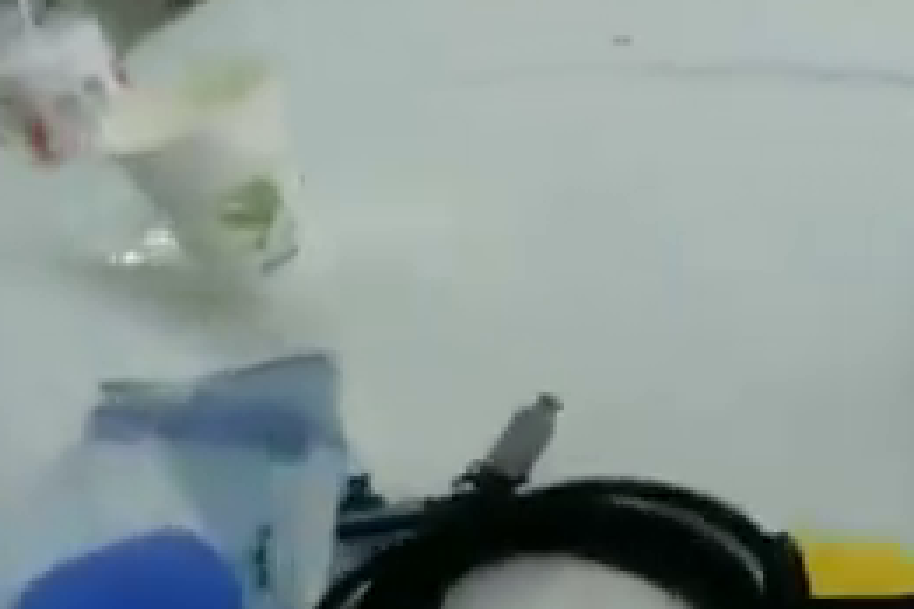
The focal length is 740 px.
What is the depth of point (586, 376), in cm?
20.1
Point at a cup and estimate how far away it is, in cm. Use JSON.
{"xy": [204, 145], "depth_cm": 24.5}
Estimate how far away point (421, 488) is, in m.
0.190
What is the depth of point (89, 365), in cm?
28.9
